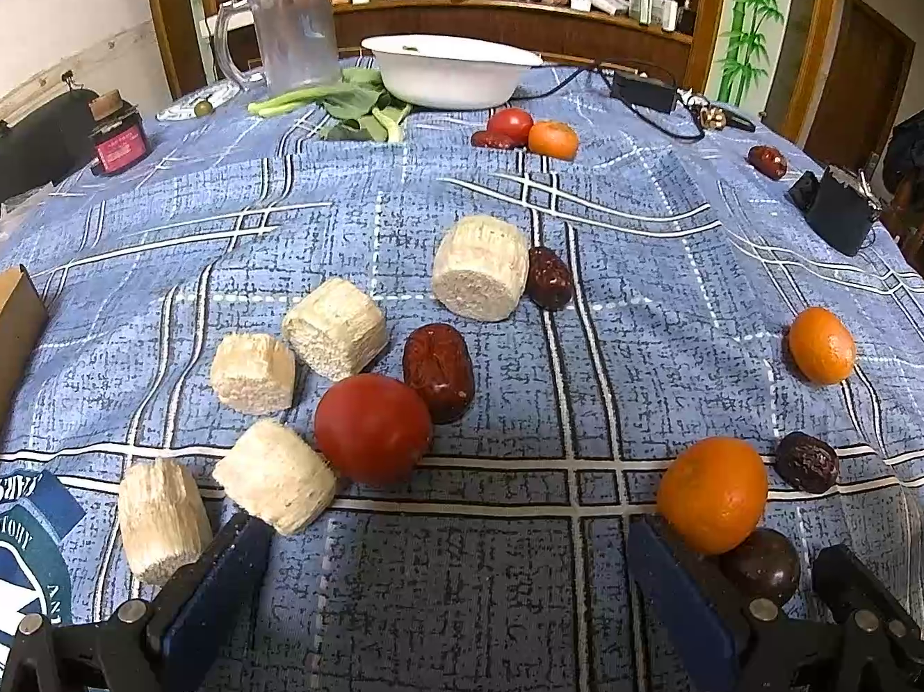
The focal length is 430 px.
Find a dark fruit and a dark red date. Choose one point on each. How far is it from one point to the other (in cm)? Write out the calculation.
Dark fruit: at (806, 462), depth: about 10.7 cm
Dark red date: at (436, 355), depth: about 12.6 cm
Difference in the image plane: about 13.1 cm
Depth difference = 12.6 - 10.7 = 1.9 cm
Distance = sqrt(difference in the image plane^2 + depth difference^2) = sqrt(13.1^2 + 1.9^2) = 13.2 cm
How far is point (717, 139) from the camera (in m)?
0.32
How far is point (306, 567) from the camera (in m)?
0.10
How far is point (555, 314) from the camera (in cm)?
16.3
